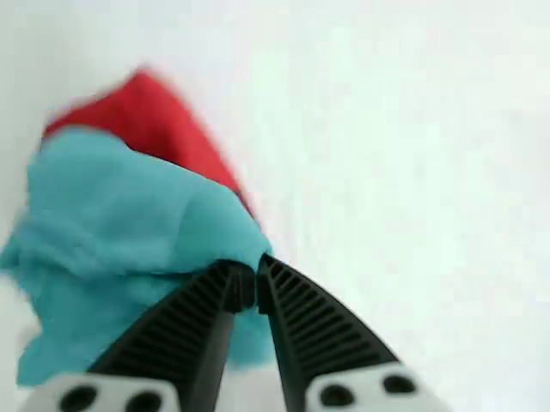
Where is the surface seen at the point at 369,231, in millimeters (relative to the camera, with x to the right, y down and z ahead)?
(69, 20, 258)

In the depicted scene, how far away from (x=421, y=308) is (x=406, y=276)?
2.3cm

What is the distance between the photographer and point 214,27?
0.814 ft

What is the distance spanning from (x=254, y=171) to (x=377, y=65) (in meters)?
0.10

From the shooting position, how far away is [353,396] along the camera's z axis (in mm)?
72

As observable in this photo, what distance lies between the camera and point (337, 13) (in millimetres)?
235

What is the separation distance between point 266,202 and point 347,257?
2.59 inches

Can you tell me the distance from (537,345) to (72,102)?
0.35 m

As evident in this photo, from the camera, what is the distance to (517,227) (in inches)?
9.48

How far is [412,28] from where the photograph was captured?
0.753 ft

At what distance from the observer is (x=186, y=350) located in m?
0.09

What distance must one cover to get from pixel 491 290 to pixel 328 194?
0.390ft

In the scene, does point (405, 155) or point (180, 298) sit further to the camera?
point (405, 155)

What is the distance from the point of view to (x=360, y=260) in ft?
0.86

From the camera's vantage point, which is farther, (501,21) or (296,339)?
(501,21)

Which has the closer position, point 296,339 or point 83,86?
point 296,339

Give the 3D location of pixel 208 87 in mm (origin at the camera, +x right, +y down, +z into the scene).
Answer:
(-38, -75, 257)

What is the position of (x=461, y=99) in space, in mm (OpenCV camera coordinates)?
(115, -60, 232)

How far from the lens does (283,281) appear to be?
11.3cm

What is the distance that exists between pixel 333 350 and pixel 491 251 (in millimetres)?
205

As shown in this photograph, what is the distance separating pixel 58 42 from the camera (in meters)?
0.27
